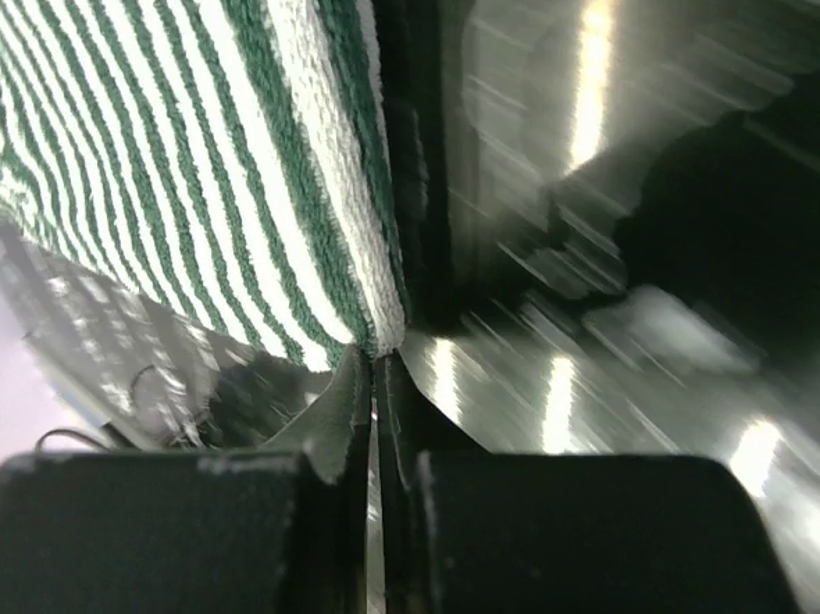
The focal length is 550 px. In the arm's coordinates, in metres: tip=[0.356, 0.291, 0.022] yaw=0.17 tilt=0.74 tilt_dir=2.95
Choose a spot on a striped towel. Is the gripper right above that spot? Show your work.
Striped towel: at (163, 107)
Where the gripper would land: (399, 337)
Offset right in the image: about -0.073 m
Offset up in the image: about 0.055 m
Image right, in the arm's axes = (cos(yaw), sin(yaw)) = (cos(0.17), sin(0.17)) = (0.986, 0.169)
Image up, in the arm's axes = (-sin(yaw), cos(yaw)) = (-0.169, 0.986)
Move = offset right * image right + offset up * image up = -0.073 * (0.986, 0.169) + 0.055 * (-0.169, 0.986) = (-0.081, 0.042) m
Target = tip + move = (0.356, 0.291) + (-0.081, 0.042) = (0.275, 0.333) m
Length of the move = sqrt((-0.081)^2 + 0.042^2) = 0.091 m
Lined up (within 0.02 m)? 0.091 >= 0.02, so no
